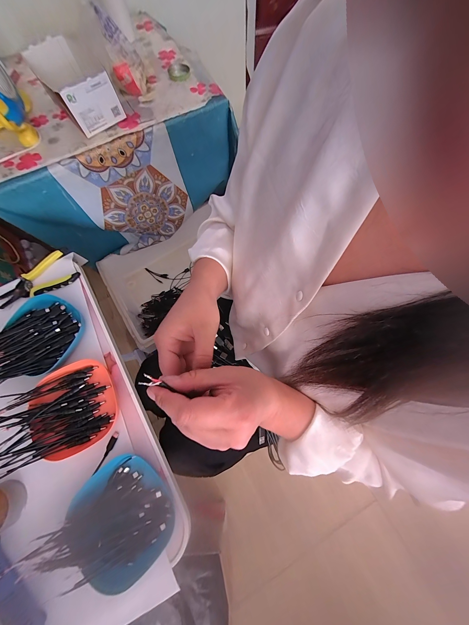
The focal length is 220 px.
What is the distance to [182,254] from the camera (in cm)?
106.5

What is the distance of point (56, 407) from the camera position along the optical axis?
36.7cm

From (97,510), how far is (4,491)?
0.150 metres

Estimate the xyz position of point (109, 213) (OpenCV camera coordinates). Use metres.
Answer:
(-0.403, -0.318, 0.710)

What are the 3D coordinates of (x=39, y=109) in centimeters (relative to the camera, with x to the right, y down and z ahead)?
(-54.6, -57.0, 62.0)

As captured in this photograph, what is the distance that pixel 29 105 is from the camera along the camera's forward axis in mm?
613

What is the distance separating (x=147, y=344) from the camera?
0.781 meters

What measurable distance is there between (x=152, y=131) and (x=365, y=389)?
2.552 feet

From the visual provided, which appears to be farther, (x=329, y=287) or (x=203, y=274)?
(x=203, y=274)

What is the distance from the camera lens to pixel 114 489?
333 millimetres

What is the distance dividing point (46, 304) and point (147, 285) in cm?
60.5

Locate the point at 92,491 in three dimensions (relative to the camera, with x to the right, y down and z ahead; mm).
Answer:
(-209, 263, 325)

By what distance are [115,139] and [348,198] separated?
2.266 feet

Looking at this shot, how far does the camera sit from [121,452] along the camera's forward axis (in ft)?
1.170

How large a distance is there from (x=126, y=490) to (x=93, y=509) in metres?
0.045

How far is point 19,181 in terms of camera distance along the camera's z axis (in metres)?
0.545

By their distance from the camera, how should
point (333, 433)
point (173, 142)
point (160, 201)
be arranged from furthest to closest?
1. point (160, 201)
2. point (173, 142)
3. point (333, 433)

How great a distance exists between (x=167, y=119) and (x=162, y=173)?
0.138 metres

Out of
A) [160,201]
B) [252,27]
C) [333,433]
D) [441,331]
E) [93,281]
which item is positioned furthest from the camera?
[252,27]

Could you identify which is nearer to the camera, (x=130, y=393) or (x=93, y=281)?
(x=130, y=393)

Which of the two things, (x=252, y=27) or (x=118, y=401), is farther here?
(x=252, y=27)

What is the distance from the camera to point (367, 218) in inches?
6.49

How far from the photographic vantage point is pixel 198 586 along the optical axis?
0.502 meters
